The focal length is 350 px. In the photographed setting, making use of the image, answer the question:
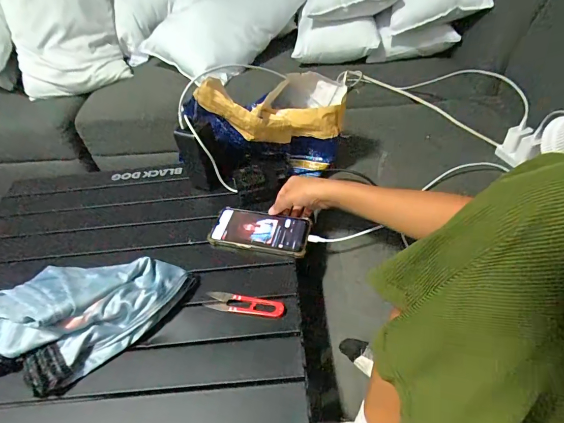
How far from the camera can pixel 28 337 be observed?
1.498ft

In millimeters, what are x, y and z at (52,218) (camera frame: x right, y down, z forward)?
(-432, 14, 662)

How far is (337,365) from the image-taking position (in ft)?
1.731

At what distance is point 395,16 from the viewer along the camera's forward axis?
1015 millimetres

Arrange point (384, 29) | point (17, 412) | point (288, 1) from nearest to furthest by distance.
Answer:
1. point (17, 412)
2. point (384, 29)
3. point (288, 1)

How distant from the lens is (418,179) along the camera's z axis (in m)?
0.775

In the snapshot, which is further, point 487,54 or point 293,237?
point 487,54

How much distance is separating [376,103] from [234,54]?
48.7 cm

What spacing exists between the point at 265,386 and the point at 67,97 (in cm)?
108.7

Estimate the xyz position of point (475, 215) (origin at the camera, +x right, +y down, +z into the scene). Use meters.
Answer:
(0.133, 0.003, 0.242)

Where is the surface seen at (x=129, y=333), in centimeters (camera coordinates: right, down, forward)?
(-20.7, 16.7, 47.9)

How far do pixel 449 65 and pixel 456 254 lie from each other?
3.569 feet

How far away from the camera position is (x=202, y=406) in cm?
42.1

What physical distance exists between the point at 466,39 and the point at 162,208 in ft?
3.264

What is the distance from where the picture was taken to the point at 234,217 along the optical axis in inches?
24.59

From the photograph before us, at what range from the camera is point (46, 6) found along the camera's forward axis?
1049mm

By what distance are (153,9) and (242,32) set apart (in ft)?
1.152

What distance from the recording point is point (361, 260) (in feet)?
1.943

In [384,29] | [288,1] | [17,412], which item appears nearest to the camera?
[17,412]

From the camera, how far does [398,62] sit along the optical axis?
110.3 cm

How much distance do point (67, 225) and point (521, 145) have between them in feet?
2.941

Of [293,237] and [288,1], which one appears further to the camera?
[288,1]

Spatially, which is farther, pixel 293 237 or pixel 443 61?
pixel 443 61
